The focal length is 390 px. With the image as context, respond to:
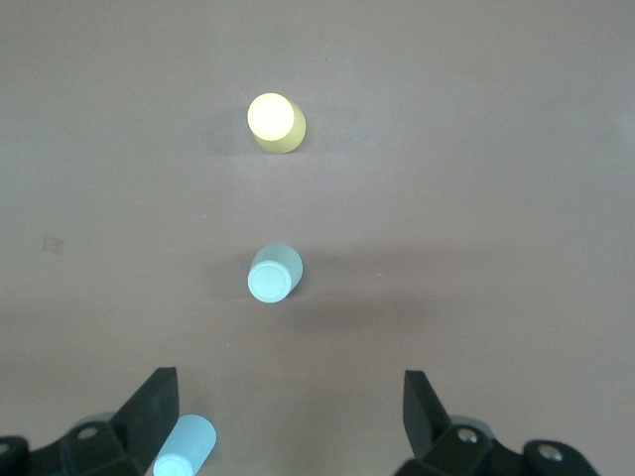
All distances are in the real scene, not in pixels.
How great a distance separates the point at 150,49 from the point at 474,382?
26.97 inches

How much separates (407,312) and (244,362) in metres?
0.262

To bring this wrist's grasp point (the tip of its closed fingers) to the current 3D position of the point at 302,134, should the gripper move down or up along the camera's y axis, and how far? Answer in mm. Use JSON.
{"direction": "up", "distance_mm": 204}

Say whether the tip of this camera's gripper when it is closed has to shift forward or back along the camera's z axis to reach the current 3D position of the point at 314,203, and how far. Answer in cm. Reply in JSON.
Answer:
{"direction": "forward", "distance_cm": 39.5}

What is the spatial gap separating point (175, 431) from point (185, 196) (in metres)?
0.361

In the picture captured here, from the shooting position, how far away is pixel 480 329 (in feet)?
1.900

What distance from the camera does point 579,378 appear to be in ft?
1.924

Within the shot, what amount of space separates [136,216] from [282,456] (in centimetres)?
44.2

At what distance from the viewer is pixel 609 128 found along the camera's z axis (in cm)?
53.4

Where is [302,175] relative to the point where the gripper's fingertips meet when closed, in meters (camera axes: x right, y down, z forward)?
(-0.015, -0.153, 0.389)

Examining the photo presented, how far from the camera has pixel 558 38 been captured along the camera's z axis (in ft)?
1.703

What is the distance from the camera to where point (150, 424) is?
0.411ft

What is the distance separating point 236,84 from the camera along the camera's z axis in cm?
53.7

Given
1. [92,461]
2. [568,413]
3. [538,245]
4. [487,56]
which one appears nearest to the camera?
[92,461]

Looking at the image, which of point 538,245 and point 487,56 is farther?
point 538,245

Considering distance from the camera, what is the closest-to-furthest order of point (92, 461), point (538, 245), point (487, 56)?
1. point (92, 461)
2. point (487, 56)
3. point (538, 245)

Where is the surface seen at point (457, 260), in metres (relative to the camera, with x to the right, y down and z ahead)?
(0.203, 0.031, 0.565)

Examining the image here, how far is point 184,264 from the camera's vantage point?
0.575m

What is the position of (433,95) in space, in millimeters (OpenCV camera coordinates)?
(158, -201, 533)

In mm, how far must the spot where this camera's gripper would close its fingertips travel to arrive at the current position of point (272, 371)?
461

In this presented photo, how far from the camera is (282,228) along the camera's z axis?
1.852 ft

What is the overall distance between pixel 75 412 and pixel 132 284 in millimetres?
240

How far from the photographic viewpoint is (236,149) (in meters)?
0.549

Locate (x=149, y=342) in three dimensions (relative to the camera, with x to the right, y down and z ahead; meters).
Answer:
(-0.266, 0.161, 0.595)

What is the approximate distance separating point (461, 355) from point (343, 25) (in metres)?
0.511

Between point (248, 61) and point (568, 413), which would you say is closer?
point (248, 61)
